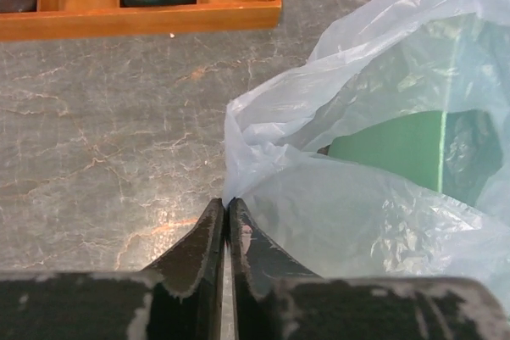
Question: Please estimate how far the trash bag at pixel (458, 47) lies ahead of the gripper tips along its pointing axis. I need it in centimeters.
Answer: 8.1 cm

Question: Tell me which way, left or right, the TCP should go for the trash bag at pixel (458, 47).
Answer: right

